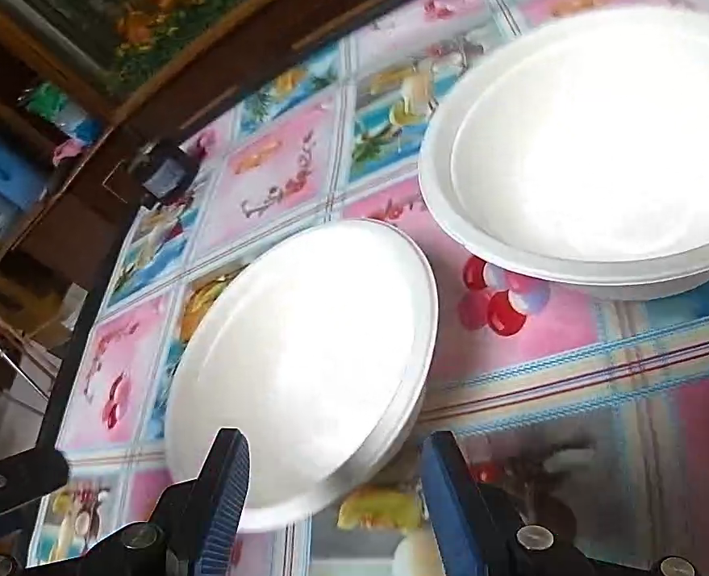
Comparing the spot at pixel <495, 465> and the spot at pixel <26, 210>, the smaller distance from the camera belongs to the spot at pixel <495, 465>.
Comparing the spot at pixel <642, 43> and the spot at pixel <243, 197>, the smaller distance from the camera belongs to the spot at pixel <642, 43>.
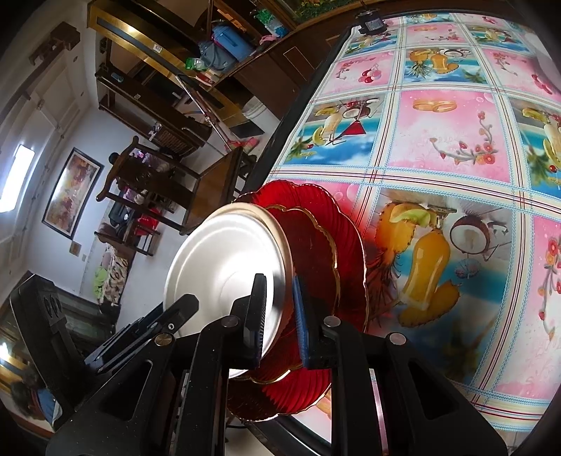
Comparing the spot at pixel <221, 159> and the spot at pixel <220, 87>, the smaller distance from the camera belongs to the spot at pixel <221, 159>.
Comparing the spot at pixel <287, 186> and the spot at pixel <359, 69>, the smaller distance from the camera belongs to the spot at pixel <287, 186>.
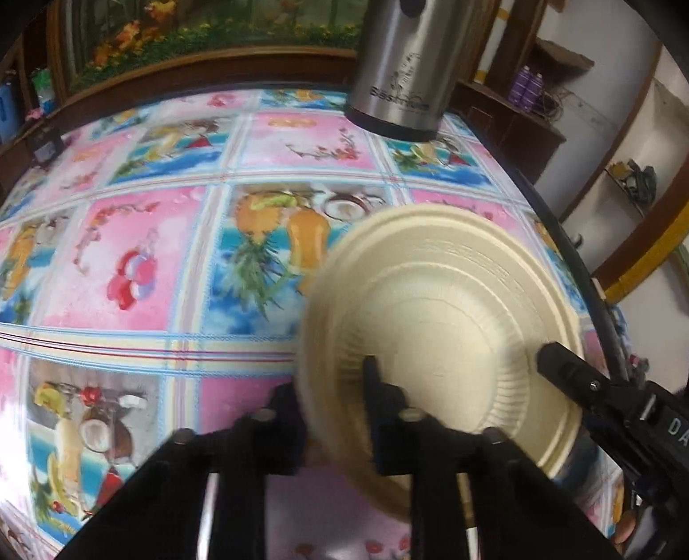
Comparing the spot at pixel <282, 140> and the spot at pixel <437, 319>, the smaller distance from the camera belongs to the spot at pixel <437, 319>.
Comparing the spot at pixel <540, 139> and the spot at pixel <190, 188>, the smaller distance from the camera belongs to the spot at pixel <190, 188>.
